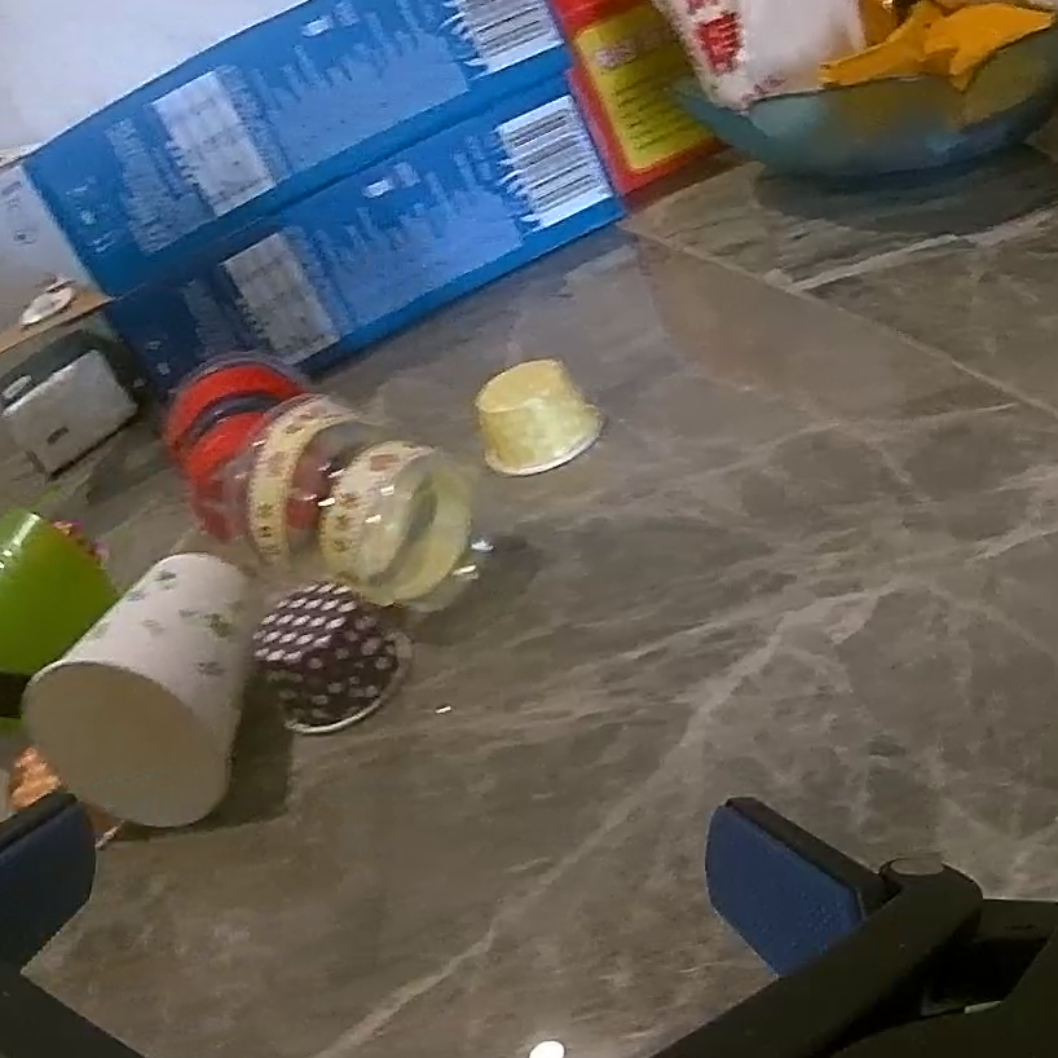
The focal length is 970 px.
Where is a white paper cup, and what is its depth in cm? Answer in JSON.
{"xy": [137, 714], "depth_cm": 28.7}
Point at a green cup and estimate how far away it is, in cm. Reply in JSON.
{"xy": [29, 591], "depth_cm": 37.3}
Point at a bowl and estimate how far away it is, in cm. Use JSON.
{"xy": [877, 129], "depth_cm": 37.4}
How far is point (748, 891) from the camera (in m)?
0.115
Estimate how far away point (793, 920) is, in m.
0.103
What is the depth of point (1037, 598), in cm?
21.9
